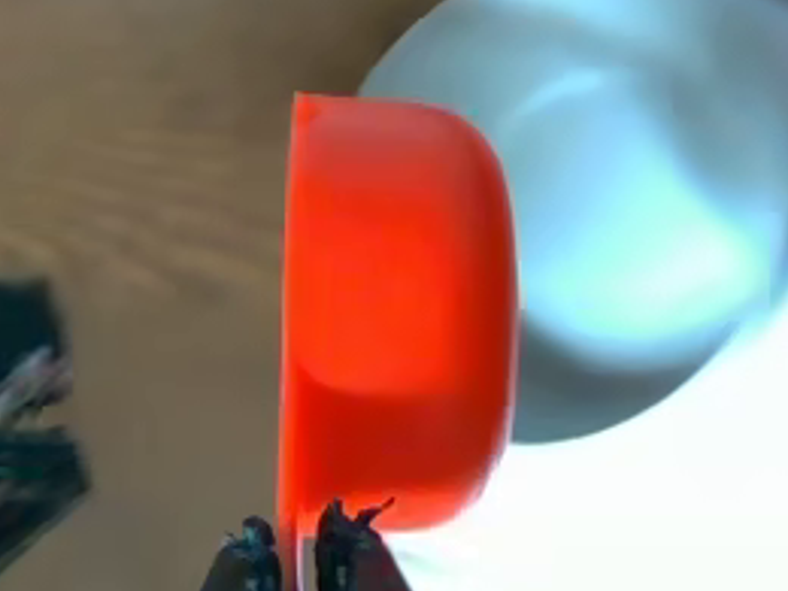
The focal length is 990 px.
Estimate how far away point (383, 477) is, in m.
0.102
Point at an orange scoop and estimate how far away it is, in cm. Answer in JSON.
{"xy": [395, 395], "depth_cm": 10.3}
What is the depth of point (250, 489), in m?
0.372
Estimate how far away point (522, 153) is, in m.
0.279
